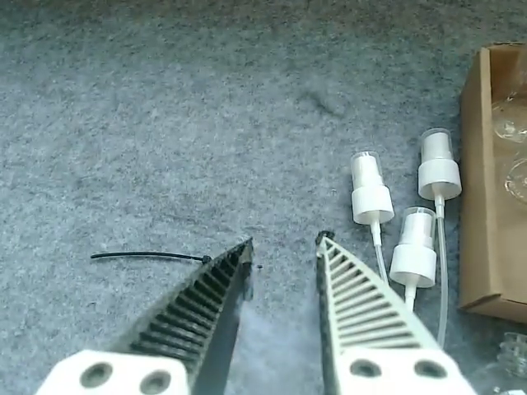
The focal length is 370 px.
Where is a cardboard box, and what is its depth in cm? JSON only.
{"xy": [492, 244], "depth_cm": 17.4}
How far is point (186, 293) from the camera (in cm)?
10.6
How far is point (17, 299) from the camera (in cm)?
23.3
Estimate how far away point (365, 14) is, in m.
0.301
